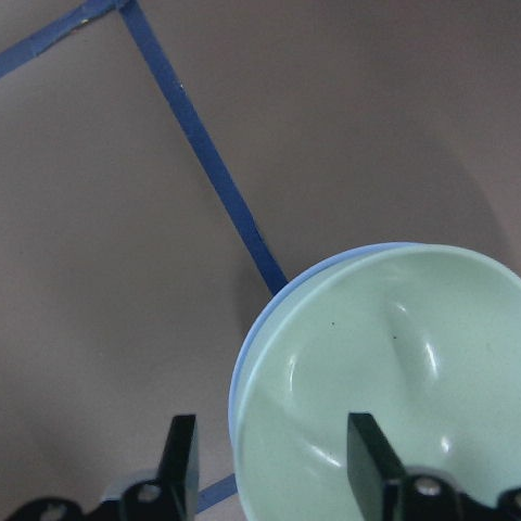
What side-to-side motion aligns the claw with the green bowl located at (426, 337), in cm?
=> Right 7.8 cm.
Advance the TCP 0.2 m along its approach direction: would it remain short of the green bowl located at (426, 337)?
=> No.
